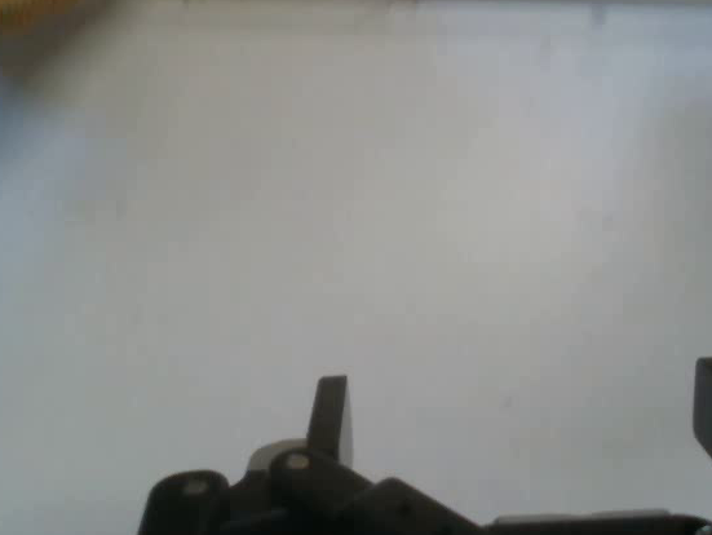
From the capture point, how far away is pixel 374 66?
1.262 feet

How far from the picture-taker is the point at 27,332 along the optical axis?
35.7cm

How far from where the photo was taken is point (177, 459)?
1.168 feet

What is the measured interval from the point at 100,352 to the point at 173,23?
0.521ft

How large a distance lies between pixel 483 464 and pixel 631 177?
0.524ft

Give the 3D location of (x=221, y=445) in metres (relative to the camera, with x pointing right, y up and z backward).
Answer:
(-0.061, -0.081, -0.358)

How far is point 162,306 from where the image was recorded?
0.363m

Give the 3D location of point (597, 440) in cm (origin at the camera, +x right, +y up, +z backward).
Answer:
(11.5, -8.2, -37.3)

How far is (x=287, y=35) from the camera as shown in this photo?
0.383 metres

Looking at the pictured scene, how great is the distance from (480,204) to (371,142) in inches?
2.41

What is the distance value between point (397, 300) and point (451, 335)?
0.031 meters

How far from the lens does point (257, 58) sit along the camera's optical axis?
380 mm

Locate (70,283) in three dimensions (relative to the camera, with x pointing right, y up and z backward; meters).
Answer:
(-0.129, -0.007, -0.361)

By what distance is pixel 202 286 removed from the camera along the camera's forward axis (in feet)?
1.200

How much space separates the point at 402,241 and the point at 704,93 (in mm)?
175

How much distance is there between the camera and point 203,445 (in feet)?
1.173

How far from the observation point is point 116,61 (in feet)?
1.226

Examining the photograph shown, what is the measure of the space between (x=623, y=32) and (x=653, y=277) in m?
0.126
